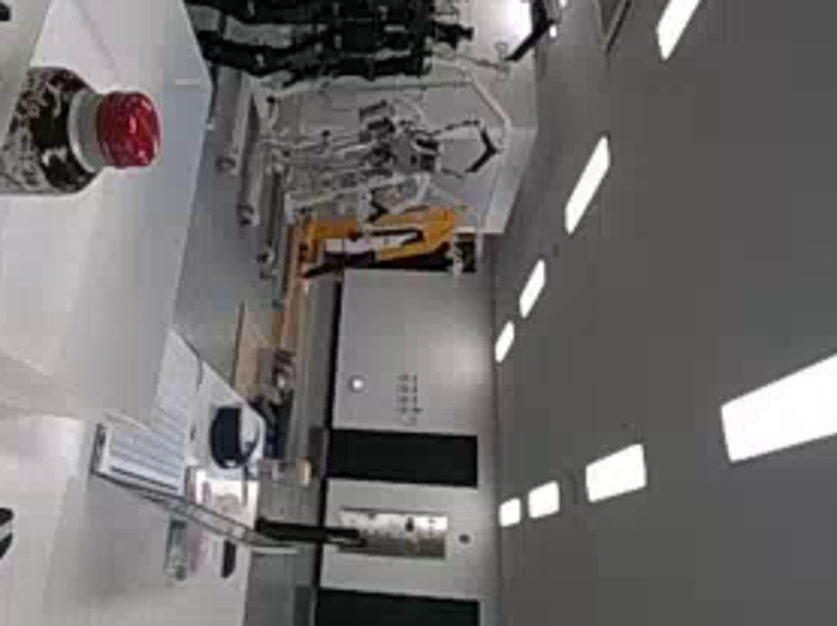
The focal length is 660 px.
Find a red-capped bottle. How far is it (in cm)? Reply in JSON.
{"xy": [83, 131], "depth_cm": 36.9}
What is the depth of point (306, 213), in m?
6.601
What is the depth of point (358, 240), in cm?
652.1
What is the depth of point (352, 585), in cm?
821.1
